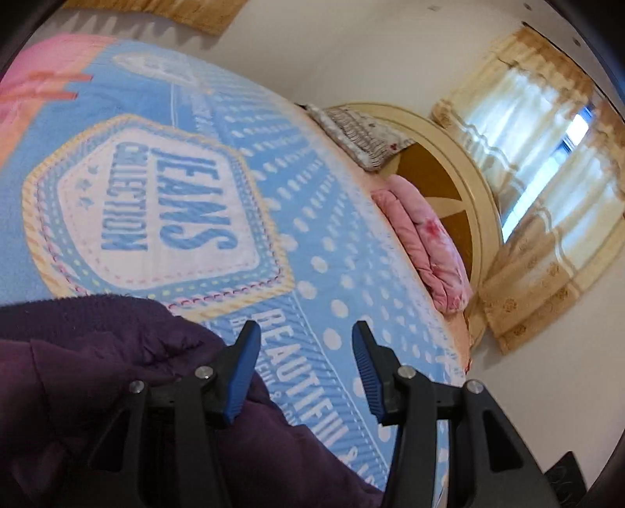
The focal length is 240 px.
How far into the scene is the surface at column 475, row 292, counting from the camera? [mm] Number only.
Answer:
927
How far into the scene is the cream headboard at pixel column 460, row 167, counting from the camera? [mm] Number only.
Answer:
1011
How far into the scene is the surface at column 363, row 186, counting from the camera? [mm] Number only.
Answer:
898
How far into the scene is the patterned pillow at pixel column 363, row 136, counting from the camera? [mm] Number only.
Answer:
1232
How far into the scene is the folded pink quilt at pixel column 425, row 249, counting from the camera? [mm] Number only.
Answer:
758
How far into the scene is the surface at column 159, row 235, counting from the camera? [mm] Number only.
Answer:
196
